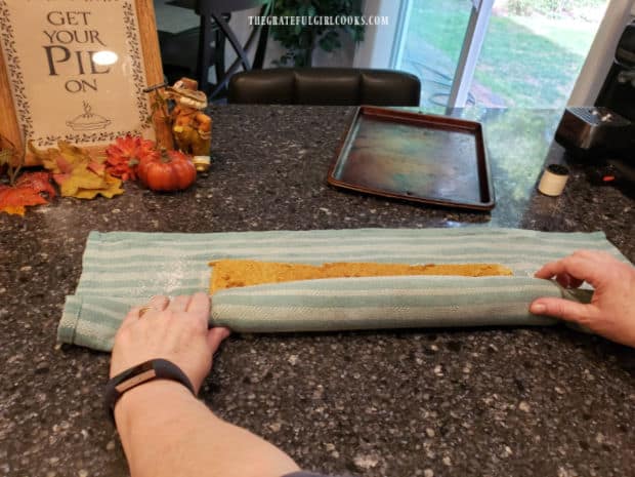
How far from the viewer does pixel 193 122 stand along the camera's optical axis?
956mm

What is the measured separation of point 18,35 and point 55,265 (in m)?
0.45

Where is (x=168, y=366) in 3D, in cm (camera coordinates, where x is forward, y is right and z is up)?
(55, -17, -15)

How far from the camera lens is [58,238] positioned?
807mm

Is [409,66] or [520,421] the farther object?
[409,66]

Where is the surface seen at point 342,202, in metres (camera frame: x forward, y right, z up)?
(0.98, 0.05, 0.08)

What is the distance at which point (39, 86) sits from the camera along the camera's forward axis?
89cm

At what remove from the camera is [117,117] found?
968 millimetres

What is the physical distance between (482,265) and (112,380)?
1.94 ft

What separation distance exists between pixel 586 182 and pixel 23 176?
1.27 meters

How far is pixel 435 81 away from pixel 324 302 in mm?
3012

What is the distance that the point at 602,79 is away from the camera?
5.53ft

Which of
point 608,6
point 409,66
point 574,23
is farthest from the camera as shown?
point 409,66

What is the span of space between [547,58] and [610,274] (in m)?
2.69

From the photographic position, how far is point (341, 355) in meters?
0.64

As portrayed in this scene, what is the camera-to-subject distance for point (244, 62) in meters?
2.52

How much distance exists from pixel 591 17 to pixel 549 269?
87.3 inches

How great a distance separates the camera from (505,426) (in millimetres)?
567

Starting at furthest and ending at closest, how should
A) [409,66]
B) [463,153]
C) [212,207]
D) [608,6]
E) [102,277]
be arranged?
[409,66]
[608,6]
[463,153]
[212,207]
[102,277]

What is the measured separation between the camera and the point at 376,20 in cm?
301

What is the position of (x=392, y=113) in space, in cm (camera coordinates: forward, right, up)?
(131, 21, 35)

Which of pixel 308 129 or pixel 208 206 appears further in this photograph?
pixel 308 129
